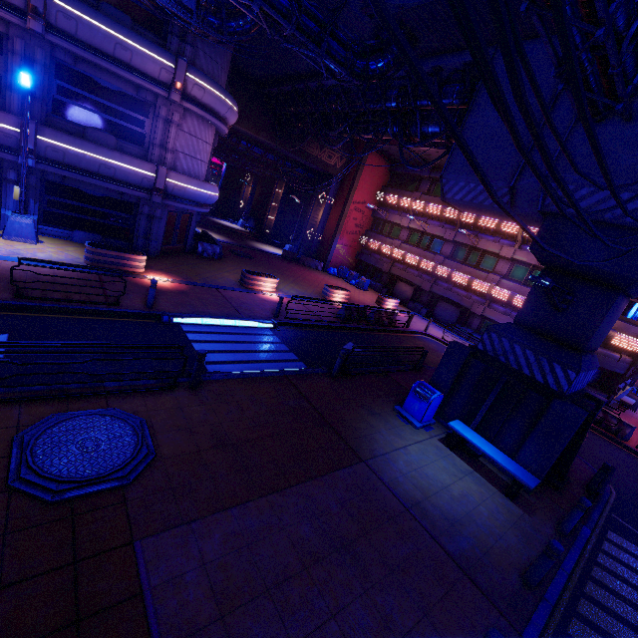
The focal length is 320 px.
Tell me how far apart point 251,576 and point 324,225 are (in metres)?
32.2

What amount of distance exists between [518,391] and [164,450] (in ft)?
30.9

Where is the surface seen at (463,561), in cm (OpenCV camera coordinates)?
(277, 467, 613)

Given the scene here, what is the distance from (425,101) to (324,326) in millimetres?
11723

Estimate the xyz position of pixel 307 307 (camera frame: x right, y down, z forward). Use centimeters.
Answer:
(-68, -68, 1884)

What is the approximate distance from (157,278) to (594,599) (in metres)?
17.2

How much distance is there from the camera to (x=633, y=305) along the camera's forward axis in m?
19.9

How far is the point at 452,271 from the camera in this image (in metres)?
26.5

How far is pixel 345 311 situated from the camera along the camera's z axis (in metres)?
18.7

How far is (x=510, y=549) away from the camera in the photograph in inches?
269

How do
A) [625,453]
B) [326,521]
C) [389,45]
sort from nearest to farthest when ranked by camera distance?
1. [326,521]
2. [389,45]
3. [625,453]

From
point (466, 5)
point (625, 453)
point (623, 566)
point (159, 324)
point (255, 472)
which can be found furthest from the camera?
point (625, 453)

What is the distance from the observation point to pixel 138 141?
51.1ft

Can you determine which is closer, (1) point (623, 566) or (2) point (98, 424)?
(2) point (98, 424)

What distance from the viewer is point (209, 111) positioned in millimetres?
16438

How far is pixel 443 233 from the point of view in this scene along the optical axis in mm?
27938

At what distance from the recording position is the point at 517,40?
1679 millimetres

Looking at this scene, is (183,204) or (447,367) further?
(183,204)

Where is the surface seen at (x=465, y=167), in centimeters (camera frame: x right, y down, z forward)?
(551, -570, 1204)

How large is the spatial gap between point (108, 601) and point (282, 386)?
6.24 m

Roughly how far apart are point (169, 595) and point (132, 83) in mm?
18771

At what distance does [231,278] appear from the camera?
19062mm

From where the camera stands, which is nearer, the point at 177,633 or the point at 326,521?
the point at 177,633
